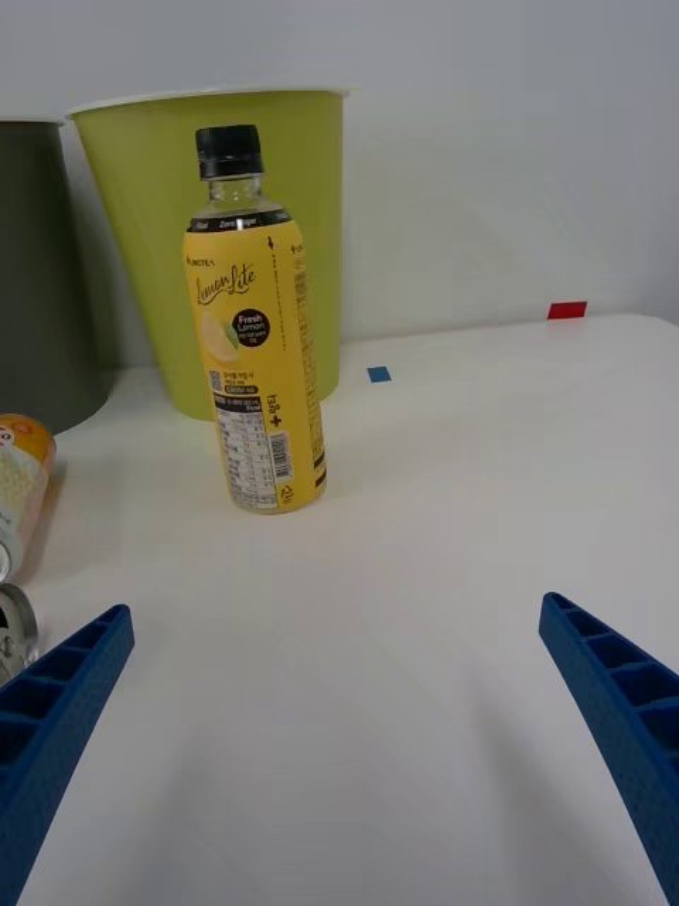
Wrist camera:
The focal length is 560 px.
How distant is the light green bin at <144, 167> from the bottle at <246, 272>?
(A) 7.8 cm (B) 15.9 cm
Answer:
(B)
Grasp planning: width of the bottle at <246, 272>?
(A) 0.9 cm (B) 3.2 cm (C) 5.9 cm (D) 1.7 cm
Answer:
(C)
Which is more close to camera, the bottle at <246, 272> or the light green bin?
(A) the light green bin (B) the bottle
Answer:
(B)
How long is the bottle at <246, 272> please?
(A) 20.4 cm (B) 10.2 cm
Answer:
(A)
